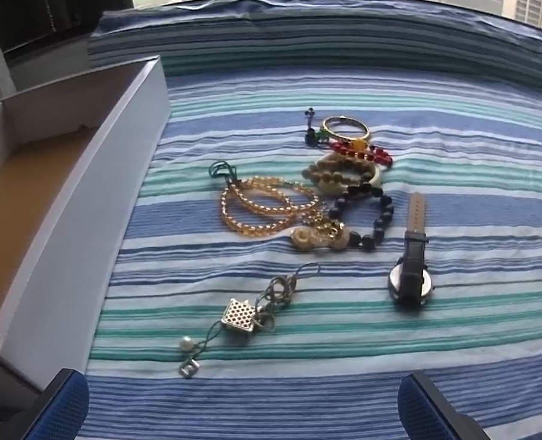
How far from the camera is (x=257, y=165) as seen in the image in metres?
0.433

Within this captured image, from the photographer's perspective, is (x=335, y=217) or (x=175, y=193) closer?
(x=335, y=217)

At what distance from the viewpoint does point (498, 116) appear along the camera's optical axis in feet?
1.758

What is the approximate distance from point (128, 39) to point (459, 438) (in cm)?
79.4

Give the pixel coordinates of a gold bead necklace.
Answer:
[266,212]

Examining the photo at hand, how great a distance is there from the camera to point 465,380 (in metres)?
0.230

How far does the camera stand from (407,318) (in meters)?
0.274

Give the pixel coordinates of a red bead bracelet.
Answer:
(368, 154)

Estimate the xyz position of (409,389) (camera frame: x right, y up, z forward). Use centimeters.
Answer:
(4.3, -4.9, 9.6)

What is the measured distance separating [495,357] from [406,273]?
10.4 centimetres

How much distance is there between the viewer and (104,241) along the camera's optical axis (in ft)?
1.016

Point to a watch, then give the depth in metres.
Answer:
[410, 272], 0.286 metres

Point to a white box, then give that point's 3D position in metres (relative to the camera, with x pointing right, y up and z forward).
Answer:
(18,227), at (-0.312, 0.000, 0.381)

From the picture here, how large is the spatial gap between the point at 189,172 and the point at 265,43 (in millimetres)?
384

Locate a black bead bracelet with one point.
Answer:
[370,221]

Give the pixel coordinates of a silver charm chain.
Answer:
(245, 320)

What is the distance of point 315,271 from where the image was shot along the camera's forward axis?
0.312 meters

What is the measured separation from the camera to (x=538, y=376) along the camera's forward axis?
0.221 metres

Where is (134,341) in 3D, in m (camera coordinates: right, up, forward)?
(-0.108, -0.096, 0.268)

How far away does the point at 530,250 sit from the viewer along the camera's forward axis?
12.55 inches

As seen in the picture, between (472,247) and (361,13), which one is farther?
(361,13)

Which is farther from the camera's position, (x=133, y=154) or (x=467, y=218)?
(x=133, y=154)

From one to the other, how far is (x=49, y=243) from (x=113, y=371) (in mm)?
110
